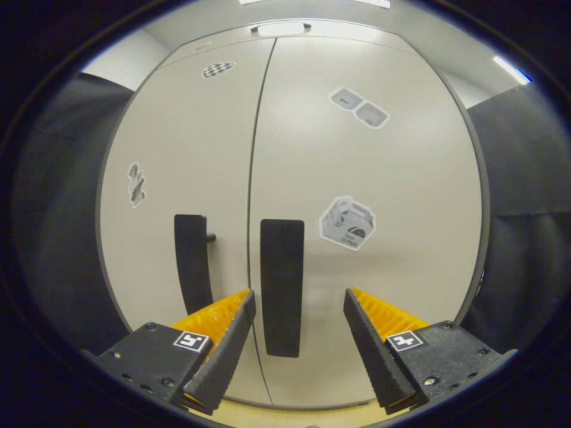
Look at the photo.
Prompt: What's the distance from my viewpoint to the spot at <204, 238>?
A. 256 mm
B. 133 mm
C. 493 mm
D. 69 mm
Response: B

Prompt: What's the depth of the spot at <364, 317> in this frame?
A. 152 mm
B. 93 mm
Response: B

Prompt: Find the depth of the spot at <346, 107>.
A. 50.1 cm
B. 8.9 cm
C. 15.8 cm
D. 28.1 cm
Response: C

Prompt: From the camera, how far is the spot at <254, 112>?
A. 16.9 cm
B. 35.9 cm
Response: A

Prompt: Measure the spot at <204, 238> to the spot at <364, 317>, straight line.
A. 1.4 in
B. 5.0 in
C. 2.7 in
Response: B

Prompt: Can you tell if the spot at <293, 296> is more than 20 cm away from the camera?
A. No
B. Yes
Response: A

